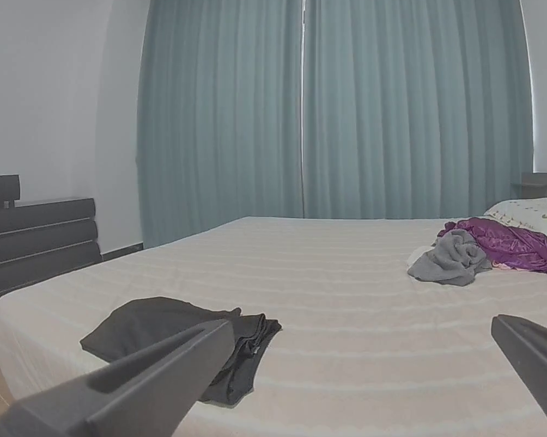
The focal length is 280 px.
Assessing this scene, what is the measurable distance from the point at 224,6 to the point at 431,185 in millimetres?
2243

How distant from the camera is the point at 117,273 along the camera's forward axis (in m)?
0.861

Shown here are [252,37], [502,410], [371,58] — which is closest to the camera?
[502,410]

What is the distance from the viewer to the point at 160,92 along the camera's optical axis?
2446mm

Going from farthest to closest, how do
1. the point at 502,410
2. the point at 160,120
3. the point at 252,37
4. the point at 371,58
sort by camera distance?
the point at 160,120 → the point at 252,37 → the point at 371,58 → the point at 502,410

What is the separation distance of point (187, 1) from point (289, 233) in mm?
2387

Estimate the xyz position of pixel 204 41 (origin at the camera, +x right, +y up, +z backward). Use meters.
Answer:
(-0.672, 1.473, -2.199)

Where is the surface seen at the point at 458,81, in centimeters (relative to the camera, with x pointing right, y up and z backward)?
(120.8, 92.3, -148.0)

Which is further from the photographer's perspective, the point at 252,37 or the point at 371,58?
the point at 252,37

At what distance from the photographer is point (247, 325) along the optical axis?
514 millimetres

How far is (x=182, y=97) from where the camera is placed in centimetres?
235.8

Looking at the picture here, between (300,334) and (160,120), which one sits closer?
(300,334)

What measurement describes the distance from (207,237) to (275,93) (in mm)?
1233

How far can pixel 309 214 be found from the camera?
2060mm

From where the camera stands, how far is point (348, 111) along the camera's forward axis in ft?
5.981

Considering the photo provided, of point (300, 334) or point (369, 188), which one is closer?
point (300, 334)

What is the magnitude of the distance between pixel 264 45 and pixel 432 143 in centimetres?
147.8

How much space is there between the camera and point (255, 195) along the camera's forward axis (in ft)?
7.282

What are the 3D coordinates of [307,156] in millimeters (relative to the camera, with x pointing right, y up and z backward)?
(235, 443, -1996)

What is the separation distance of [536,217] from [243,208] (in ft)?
6.399

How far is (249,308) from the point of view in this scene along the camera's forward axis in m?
0.623

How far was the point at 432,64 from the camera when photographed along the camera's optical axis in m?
1.528

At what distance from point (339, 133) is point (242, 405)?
181.5cm
